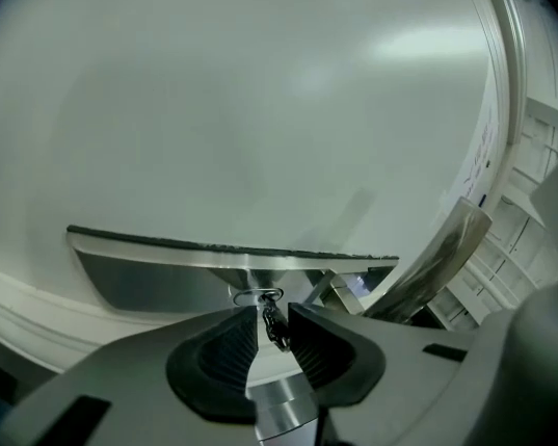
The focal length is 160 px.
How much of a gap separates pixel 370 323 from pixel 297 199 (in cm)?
7.3

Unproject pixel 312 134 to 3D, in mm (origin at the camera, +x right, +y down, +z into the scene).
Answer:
(16, -42, 69)

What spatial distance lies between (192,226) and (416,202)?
19.7 centimetres

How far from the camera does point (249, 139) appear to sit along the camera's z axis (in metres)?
0.06

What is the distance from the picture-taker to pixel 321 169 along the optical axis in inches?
3.19

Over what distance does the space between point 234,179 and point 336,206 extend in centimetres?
6.5

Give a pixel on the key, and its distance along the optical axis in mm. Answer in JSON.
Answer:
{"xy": [271, 325], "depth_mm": 95}

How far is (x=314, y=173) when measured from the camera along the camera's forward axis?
0.264 feet

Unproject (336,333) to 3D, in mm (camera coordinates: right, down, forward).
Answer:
(26, 48, 58)

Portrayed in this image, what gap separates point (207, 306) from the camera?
0.309ft

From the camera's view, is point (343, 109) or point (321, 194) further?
point (321, 194)

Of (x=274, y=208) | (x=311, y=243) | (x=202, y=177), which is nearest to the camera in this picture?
(x=202, y=177)

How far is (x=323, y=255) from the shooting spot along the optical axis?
0.385 ft

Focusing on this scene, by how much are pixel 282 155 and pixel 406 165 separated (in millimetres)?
106

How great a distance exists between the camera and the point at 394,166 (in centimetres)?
9.9

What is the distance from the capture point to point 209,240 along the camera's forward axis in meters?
0.08

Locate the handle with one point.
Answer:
[286, 412]

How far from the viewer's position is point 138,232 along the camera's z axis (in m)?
0.06

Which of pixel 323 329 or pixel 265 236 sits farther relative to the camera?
pixel 265 236
